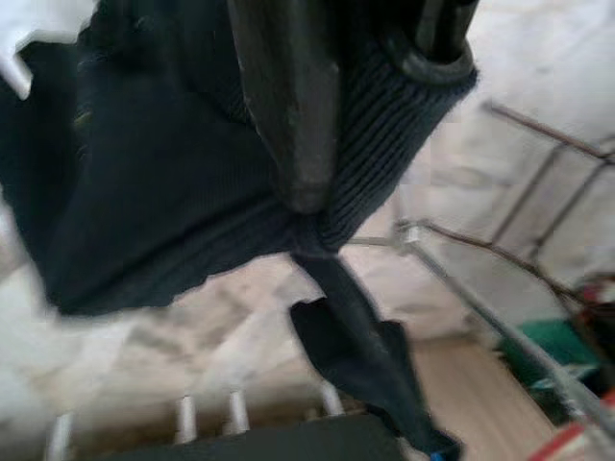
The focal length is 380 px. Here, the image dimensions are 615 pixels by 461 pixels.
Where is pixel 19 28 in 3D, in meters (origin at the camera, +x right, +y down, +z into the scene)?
(-0.548, -0.395, 0.726)

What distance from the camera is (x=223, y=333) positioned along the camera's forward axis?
1258 millimetres

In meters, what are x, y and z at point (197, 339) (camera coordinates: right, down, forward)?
(-0.357, 0.333, 1.240)

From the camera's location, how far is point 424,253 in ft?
2.897

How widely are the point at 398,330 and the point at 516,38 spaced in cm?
82.7

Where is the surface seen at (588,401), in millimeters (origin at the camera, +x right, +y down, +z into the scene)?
(467, 276, 636)

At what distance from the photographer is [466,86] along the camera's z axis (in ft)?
0.248

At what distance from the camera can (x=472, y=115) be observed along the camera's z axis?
1086 millimetres

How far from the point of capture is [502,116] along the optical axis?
1122mm

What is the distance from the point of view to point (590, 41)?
1066mm

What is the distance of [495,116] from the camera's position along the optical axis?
1.114 meters

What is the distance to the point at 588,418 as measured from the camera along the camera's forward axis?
63.7 cm

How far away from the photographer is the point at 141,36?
0.724ft
